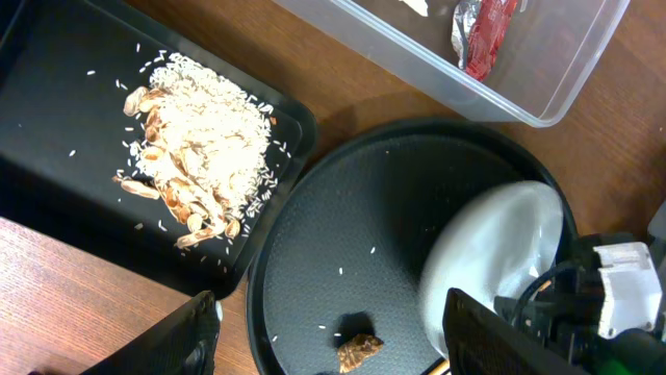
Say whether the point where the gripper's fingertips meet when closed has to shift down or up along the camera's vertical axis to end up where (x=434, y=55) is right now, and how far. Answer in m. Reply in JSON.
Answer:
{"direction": "up", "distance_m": 0.127}

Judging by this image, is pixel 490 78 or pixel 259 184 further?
pixel 490 78

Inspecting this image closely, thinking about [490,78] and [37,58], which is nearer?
[37,58]

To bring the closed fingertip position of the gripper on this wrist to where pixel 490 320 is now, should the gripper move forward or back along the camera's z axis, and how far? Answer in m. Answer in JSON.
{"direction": "back", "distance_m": 0.022}

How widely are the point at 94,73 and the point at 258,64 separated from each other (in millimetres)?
139

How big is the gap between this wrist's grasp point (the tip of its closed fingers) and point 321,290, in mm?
258

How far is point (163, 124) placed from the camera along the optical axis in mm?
297

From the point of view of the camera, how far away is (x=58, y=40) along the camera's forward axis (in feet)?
0.915

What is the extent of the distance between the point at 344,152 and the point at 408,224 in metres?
0.101

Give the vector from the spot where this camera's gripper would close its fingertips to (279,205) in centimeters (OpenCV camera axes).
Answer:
(-5.0, -1.7, 22.5)

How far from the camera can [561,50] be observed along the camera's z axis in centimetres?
28.9

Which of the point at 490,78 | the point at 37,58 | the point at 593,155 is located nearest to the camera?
the point at 37,58

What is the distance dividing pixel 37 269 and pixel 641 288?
0.506 meters

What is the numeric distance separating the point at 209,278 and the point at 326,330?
130mm

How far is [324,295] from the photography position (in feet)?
1.131

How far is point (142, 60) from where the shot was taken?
0.290 meters

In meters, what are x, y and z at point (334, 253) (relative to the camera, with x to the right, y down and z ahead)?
(0.001, 0.066, 0.341)

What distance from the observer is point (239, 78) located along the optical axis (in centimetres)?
30.0

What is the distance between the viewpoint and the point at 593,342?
0.260 metres

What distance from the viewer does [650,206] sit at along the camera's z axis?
0.409 metres

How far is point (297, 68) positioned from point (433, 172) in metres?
0.171

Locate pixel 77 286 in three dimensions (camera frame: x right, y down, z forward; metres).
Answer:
(-0.233, 0.090, 0.304)

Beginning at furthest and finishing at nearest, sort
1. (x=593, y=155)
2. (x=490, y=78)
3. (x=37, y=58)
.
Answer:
(x=593, y=155), (x=490, y=78), (x=37, y=58)

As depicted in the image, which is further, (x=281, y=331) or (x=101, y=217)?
(x=281, y=331)

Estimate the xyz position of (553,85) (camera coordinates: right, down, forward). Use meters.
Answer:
(0.179, -0.084, 0.273)

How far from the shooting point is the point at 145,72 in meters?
0.292

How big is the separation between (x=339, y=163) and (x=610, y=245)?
0.234m
